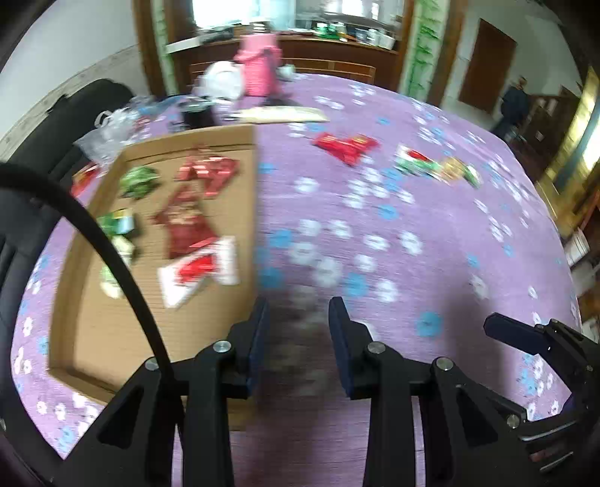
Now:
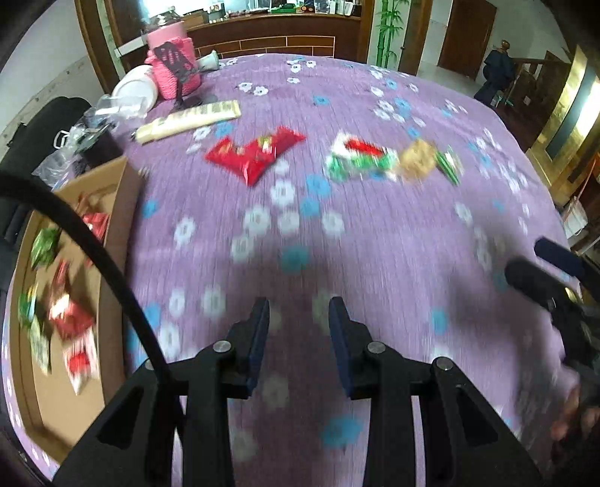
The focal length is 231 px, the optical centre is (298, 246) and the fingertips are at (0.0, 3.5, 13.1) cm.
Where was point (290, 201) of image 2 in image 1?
[377, 180]
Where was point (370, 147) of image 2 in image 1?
[423, 156]
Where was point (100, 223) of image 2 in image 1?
[229, 166]
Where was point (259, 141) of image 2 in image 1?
[353, 139]
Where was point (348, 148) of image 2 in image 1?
[409, 155]
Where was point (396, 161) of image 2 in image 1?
[439, 168]
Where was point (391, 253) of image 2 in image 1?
[442, 218]
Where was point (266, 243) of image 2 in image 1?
[368, 200]
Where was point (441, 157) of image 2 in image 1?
[466, 170]
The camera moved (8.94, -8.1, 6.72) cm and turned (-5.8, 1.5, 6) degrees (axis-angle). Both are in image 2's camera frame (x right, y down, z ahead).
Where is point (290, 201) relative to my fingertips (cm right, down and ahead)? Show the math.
Same point in image 1: (377, 180)
Lens distortion: too large to triangulate
Depth ≈ 19.5 cm
Right of the camera = (x - centre x) * depth / focal length = (290 - 298) * 19.5 / 231 = -0.7 cm
Down from the camera = (y - centre y) * depth / focal length = (201 - 246) * 19.5 / 231 = -3.8 cm
Offset = (right, down, depth) - fingertips = (-0.7, -3.8, 19.5) - (0.0, 3.5, 13.1) = (-0.7, -7.3, 6.4) cm
If I closed now, would that point be between the fingertips? no
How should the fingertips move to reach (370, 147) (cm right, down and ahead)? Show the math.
Same point in image 1: (423, 156)
Lens distortion: too large to triangulate
Depth ≈ 21.9 cm
Right of the camera ≈ 7.6 cm
Down from the camera ≈ -10.5 cm
Offset = (right, down, depth) - fingertips = (7.6, -10.5, 21.9) - (0.0, 3.5, 13.1) = (7.6, -14.0, 8.8) cm
If I closed now, would that point be between the fingertips? no
